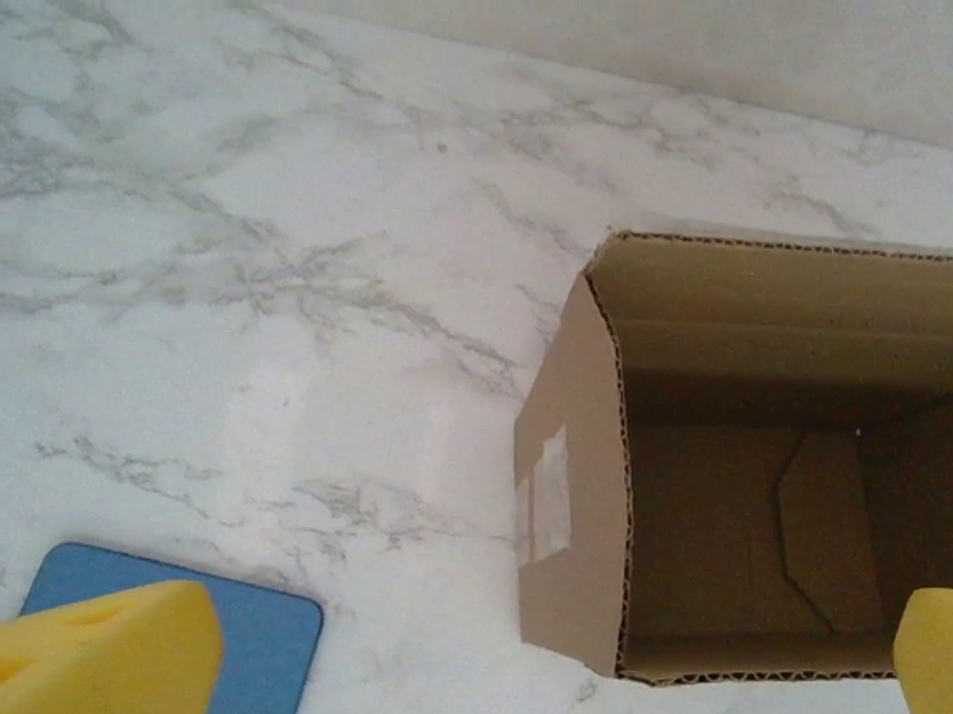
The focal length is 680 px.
Sideways, where's the express box at (761, 521) compared to the fingertips?
Right 12.7 centimeters.
If the end effector travels 10 centimeters straight along where it's pointed, does it stop short of the express box at (761, 521)? (yes/no)
Yes.
